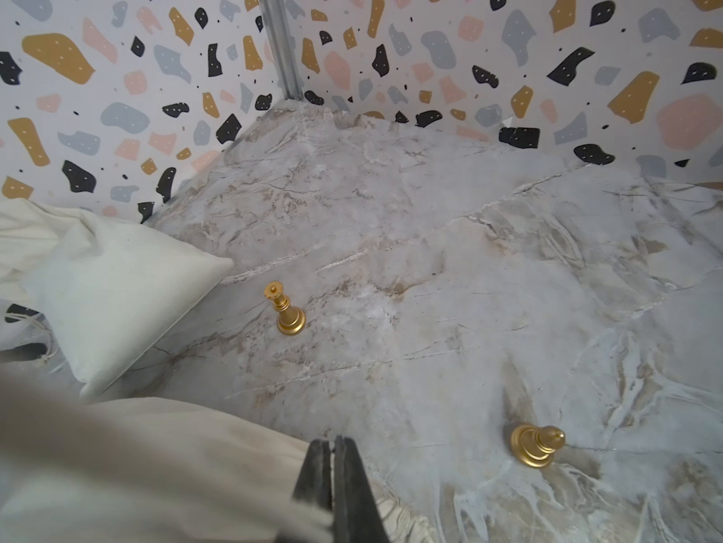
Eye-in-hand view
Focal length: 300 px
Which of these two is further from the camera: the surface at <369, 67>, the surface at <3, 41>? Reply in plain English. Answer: Of the surface at <369, 67> and the surface at <3, 41>, the one farther from the camera is the surface at <369, 67>.
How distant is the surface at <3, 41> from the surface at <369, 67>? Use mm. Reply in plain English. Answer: The vector from the surface at <369, 67> to the surface at <3, 41> has a length of 462 millimetres.
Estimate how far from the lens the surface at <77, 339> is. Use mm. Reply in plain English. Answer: The depth of the surface at <77, 339> is 251 millimetres.
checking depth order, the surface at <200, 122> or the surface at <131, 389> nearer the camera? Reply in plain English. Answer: In this photo, of the surface at <200, 122> and the surface at <131, 389>, the one closer to the camera is the surface at <131, 389>.
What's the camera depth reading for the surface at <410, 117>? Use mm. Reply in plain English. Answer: The surface at <410, 117> is at a depth of 561 millimetres.
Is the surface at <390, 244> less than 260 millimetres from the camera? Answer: no
